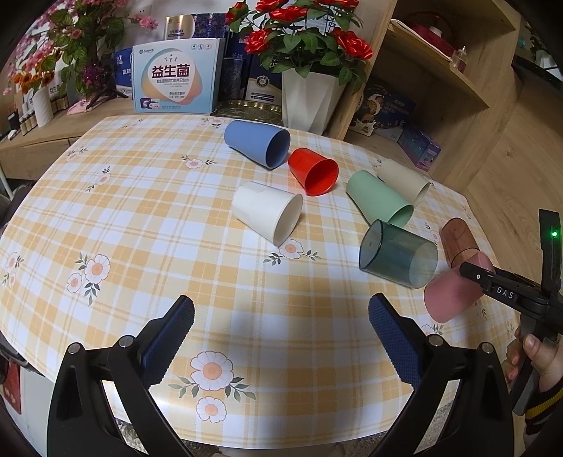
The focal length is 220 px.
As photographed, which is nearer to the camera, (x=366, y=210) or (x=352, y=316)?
(x=352, y=316)

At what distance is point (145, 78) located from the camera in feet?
1.36

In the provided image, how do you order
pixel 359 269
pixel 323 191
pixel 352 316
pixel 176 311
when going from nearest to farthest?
pixel 176 311 → pixel 352 316 → pixel 359 269 → pixel 323 191

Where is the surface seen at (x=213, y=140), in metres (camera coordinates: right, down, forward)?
(-0.133, -0.188, 0.392)

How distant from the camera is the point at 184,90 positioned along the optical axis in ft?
1.54

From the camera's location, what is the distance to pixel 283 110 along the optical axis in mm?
518

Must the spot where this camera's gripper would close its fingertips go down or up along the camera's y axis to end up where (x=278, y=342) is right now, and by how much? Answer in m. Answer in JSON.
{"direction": "down", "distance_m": 0.070}

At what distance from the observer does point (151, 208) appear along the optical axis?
25.4cm

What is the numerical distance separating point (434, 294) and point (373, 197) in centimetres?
17.0

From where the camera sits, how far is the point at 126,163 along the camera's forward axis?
299 mm

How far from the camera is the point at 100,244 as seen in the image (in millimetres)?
200

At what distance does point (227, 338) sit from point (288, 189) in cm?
23.6

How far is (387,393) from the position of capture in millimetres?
167

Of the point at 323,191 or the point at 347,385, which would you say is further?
the point at 323,191

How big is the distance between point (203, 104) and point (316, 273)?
56.0 centimetres

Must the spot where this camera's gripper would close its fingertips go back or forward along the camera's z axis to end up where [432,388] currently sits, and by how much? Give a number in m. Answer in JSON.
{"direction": "back", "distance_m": 0.090}

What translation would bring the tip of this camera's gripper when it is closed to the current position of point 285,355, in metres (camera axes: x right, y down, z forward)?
(0.005, 0.081, 0.052)

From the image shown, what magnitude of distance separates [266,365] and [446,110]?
91.5 cm

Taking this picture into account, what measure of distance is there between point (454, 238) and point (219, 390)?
0.43 metres

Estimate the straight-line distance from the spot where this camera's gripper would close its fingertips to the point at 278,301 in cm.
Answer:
9.4

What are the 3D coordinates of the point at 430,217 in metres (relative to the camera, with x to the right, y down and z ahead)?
(0.339, -0.036, 0.403)

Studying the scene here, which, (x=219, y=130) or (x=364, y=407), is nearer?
(x=364, y=407)

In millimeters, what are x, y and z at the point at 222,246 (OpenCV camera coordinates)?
(-66, 15, 244)

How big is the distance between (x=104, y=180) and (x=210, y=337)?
307mm

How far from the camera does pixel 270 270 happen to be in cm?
24.0

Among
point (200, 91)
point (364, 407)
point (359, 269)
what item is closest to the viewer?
point (364, 407)

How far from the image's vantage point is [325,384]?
16.9 centimetres
